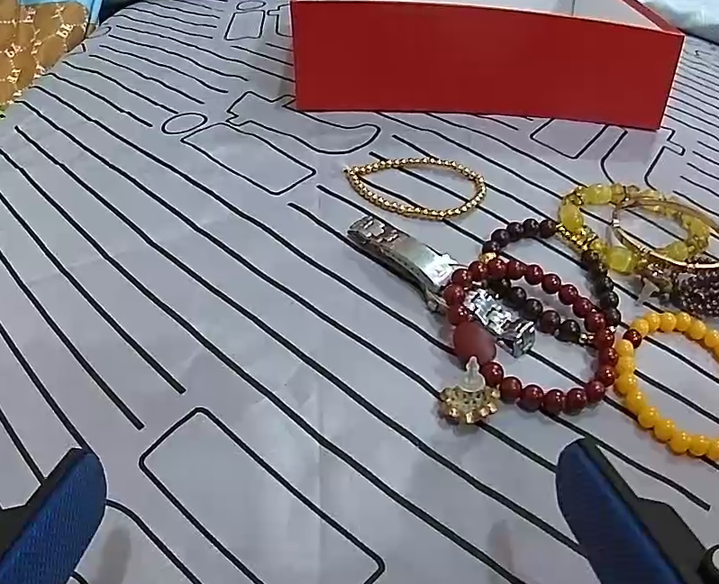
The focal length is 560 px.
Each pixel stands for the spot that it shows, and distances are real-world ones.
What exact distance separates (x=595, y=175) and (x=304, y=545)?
0.23 meters

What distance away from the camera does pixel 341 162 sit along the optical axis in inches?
10.40

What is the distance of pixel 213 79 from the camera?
334mm

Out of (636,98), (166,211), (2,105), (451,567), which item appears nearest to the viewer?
(451,567)

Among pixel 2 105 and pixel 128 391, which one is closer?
pixel 128 391

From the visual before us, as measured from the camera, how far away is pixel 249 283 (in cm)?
20.8

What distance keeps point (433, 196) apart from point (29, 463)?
197mm

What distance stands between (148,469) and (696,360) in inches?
7.79

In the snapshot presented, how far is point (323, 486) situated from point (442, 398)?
0.154 ft

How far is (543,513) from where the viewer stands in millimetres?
145

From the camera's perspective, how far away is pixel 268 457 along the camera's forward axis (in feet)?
0.52

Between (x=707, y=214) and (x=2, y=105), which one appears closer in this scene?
(x=707, y=214)

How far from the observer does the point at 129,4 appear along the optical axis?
480mm

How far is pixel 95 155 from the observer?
0.27 meters

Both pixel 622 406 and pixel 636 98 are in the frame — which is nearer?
pixel 622 406

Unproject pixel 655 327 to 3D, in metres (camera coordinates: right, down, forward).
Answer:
(0.115, 0.014, 0.192)

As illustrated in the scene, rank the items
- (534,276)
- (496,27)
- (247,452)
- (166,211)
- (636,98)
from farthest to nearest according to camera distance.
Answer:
(636,98)
(496,27)
(166,211)
(534,276)
(247,452)

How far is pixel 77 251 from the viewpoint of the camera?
0.22 meters

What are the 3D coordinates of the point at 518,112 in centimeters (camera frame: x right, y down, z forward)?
(9.2, -10.3, 29.9)

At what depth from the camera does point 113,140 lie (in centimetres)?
28.2

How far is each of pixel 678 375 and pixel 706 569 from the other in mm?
132

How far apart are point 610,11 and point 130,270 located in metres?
0.37

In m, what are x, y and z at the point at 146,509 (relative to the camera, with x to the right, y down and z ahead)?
(-0.061, 0.064, 0.144)
